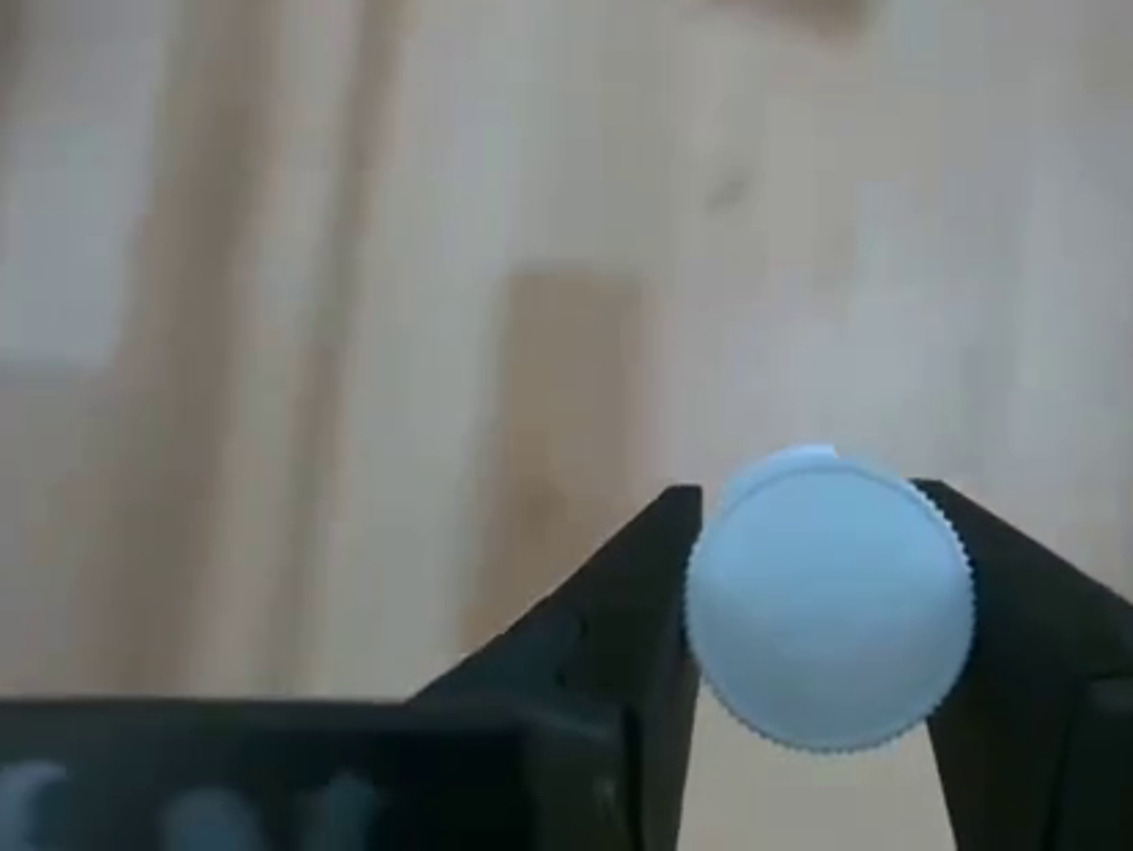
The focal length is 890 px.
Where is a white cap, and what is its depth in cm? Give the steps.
Position in the image: (829, 572)
Edges: (695, 546), (961, 664)
Size in the image = √((961 - 695)² + (664 - 546)²) = 291 px
True size ≈ 2.5 cm
Distance from the camera = focal length × true size / size in the image = 890 × 2.5 / 291 = 7.6 cm
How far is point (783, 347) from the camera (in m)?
0.233
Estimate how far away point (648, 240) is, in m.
0.230
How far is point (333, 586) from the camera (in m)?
0.212
